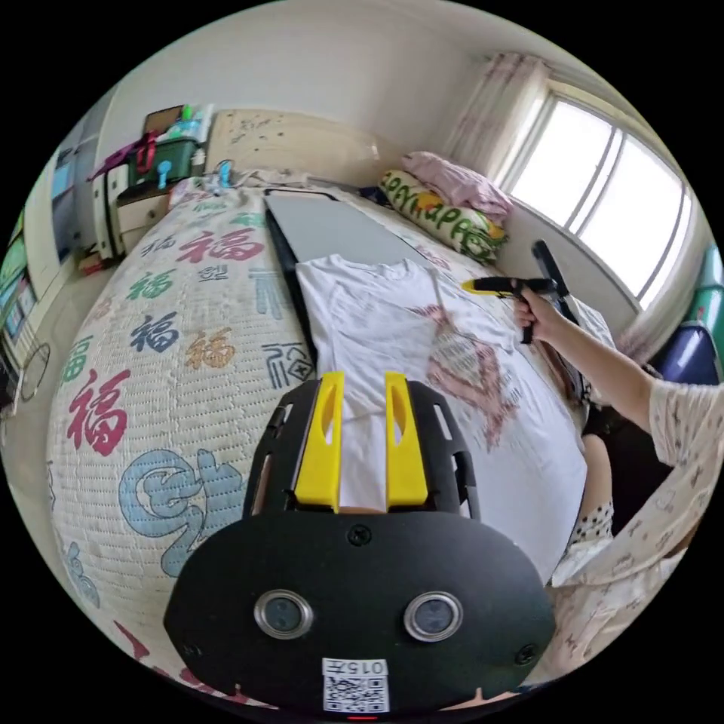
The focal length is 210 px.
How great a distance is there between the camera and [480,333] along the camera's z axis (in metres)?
0.637

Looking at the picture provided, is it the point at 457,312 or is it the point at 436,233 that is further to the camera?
the point at 436,233

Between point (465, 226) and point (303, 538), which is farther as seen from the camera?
point (465, 226)

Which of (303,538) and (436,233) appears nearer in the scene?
(303,538)

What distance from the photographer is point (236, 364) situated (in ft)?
1.081

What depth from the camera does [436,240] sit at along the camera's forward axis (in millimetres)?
1648

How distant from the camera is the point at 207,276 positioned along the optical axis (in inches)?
17.33

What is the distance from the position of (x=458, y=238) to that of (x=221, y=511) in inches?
83.27

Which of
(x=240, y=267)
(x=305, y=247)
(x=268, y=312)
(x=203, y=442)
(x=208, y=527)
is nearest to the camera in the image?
(x=208, y=527)

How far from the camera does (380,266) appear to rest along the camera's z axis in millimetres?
689

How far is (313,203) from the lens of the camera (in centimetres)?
114.3

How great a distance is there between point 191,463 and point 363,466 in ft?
0.827

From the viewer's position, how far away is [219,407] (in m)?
0.281

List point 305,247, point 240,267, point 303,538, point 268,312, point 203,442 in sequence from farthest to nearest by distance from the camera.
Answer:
point 305,247, point 240,267, point 268,312, point 203,442, point 303,538

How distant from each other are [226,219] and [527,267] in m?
2.558

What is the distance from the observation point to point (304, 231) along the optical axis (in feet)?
2.435

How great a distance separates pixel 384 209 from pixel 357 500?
248.1cm

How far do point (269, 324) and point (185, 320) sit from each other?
193 millimetres

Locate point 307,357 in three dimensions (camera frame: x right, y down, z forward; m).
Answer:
(-0.106, -0.023, 0.387)

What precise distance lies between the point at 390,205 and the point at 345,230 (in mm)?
1728

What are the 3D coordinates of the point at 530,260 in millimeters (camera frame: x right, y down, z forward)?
(1717, -1128, 1608)

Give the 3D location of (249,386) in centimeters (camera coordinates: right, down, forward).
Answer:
(-18.8, 2.7, 31.9)

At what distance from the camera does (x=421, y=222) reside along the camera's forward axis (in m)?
1.690
